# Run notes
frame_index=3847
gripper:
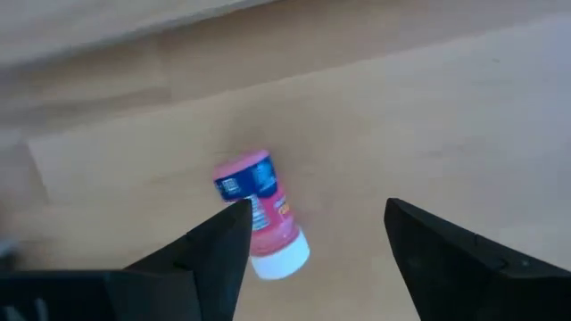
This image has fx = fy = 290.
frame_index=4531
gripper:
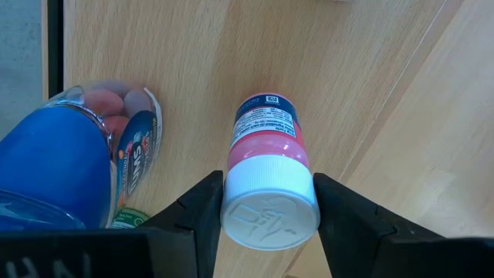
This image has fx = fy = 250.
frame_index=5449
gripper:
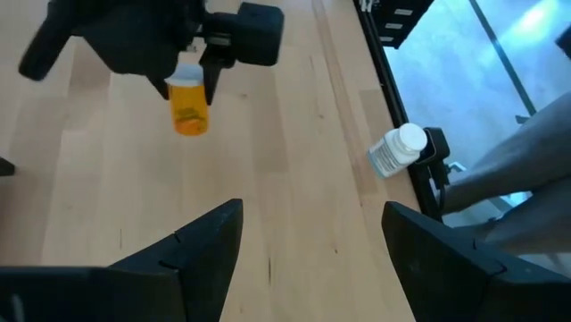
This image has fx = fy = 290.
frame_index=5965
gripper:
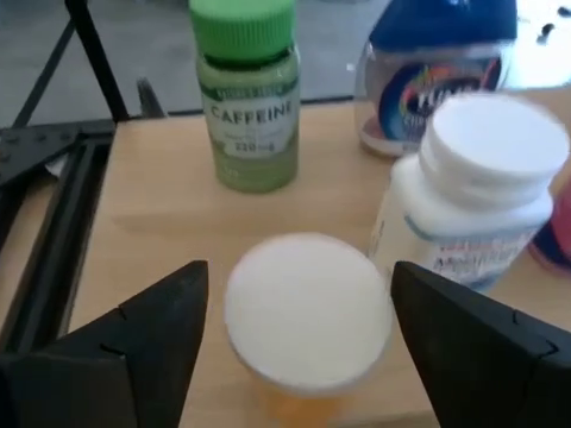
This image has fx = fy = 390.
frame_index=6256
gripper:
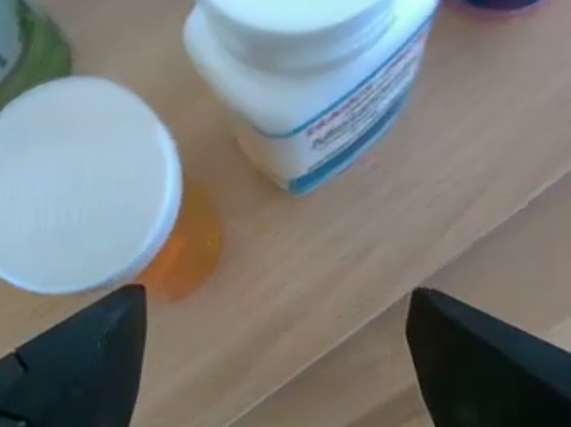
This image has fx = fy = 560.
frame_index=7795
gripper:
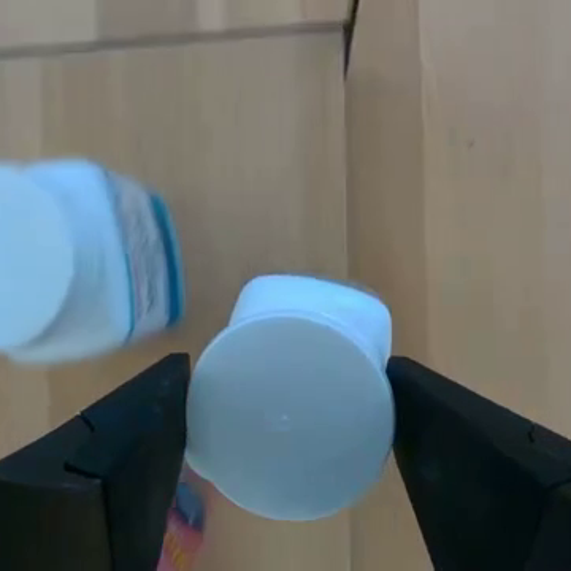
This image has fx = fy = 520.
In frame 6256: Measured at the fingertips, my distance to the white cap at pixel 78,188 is 4.6 centimeters.
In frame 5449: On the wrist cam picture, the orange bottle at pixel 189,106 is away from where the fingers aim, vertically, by 0.7 centimeters up.
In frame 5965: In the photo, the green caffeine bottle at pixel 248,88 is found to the left of the gripper.
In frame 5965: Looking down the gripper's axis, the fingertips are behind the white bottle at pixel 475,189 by 1.2 centimeters.
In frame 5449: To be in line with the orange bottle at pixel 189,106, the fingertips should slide 11.5 centimeters left.
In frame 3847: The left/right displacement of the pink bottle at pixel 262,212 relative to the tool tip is 2.6 centimeters left.
